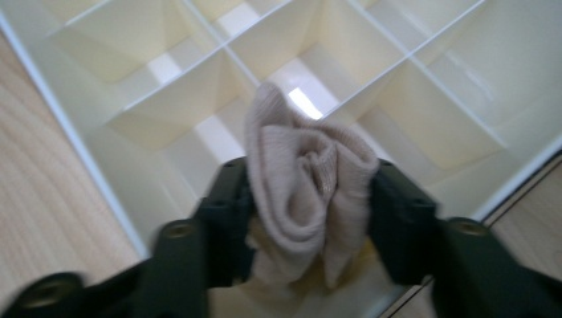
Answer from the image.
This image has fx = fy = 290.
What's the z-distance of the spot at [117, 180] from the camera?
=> 3.9 in
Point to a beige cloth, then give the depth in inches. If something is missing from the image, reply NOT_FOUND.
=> [308, 179], 3.6 in
